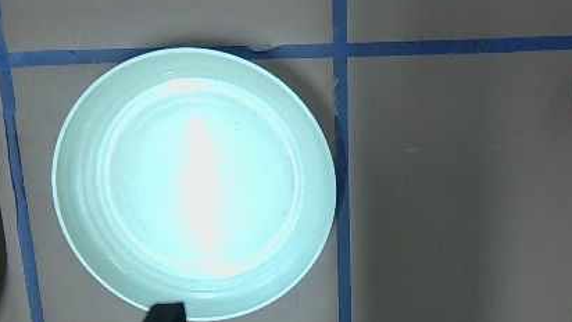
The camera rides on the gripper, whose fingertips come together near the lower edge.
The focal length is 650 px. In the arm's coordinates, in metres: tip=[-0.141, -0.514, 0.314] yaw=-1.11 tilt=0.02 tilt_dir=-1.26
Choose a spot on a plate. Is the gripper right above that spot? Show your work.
Plate: at (195, 176)
Going straight down, the gripper lands at: (353, 125)
Gap right in the image ~ -0.114 m
Gap up in the image ~ -0.035 m
Image right, in the arm's axes = (cos(yaw), sin(yaw)) = (cos(-1.11), sin(-1.11)) = (0.445, -0.896)
Image up, in the arm's axes = (-sin(yaw), cos(yaw)) = (0.896, 0.445)
Move = gap right * image right + gap up * image up = -0.114 * (0.445, -0.896) + (-0.035) * (0.896, 0.445) = (-0.082, 0.087) m
New position = tip + move = (-0.141, -0.514) + (-0.082, 0.087) = (-0.223, -0.427) m
Length of the move = sqrt((-0.082)**2 + 0.087**2) = 0.120 m
Lined up (within 0.02 m)? 0.120 >= 0.02, so no
